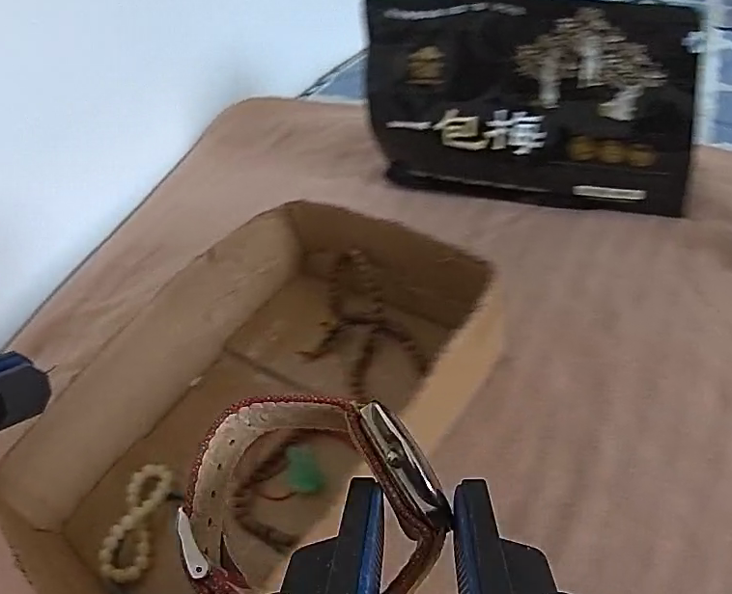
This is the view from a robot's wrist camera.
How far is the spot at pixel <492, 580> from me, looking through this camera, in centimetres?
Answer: 8.2
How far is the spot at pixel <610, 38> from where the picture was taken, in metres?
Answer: 0.328
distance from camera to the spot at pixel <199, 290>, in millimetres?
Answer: 356
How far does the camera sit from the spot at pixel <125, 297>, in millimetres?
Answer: 447
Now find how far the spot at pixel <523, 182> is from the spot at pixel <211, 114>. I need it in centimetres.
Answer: 36.1
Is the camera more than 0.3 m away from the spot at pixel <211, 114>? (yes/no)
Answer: Yes.
